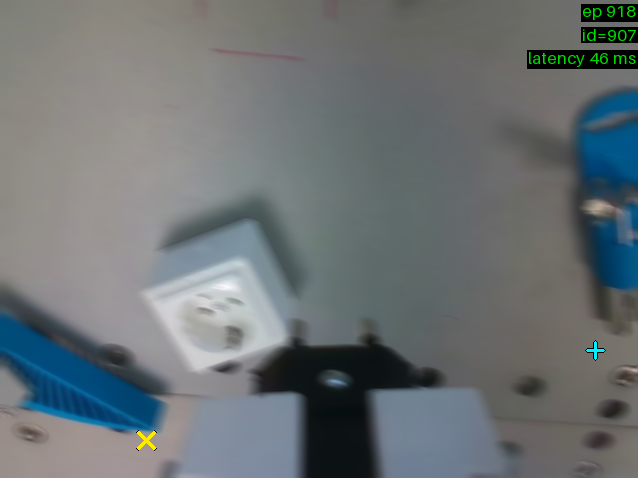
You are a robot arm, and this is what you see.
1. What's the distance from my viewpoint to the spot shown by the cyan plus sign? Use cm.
40.1
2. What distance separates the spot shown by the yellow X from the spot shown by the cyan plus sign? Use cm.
31.7
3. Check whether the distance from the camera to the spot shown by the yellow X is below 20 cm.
No.
